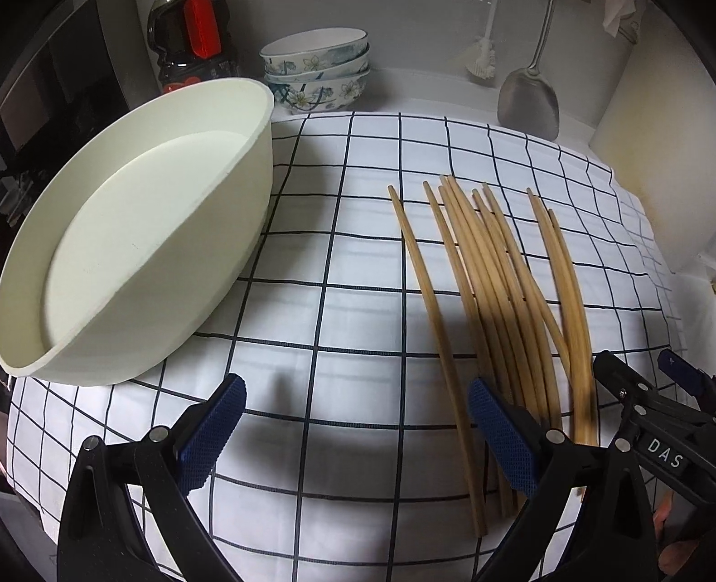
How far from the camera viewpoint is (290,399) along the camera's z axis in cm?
12.8

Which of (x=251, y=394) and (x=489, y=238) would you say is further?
(x=489, y=238)

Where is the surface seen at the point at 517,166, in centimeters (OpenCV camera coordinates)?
(15.7, -12.5, 22.3)

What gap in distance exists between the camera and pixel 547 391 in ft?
0.412

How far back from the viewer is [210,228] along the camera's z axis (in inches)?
3.92

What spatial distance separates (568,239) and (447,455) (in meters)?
0.200

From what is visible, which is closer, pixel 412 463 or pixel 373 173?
pixel 412 463

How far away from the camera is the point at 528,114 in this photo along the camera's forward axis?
0.746ft

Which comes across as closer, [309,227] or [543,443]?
[543,443]

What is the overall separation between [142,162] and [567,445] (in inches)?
14.70

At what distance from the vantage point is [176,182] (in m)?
0.179

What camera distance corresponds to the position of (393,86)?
0.297 meters

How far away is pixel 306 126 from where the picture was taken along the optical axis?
23.0 centimetres

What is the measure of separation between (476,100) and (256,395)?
1.387 ft

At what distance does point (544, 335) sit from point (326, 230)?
0.156 m

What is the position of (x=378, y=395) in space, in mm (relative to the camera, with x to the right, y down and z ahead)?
(10, 52, 132)

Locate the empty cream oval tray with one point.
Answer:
[144, 249]

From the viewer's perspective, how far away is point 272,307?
153mm
